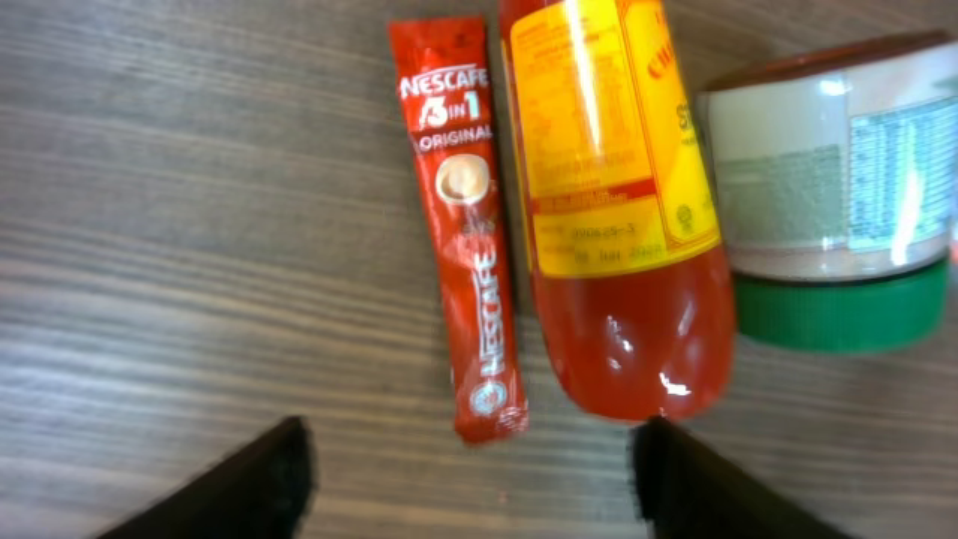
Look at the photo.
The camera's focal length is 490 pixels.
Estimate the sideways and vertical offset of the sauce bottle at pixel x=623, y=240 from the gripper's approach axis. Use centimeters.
right 3.8 centimeters / up 2.4 centimeters
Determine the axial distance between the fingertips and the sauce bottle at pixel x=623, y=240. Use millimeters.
approximately 46 millimeters
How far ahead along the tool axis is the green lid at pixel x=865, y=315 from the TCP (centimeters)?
approximately 4.5 centimeters
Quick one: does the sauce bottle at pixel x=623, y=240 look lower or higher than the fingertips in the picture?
higher
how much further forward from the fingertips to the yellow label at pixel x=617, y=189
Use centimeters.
approximately 5.0 centimeters
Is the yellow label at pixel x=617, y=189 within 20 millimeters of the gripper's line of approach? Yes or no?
no
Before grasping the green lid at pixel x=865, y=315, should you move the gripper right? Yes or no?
yes
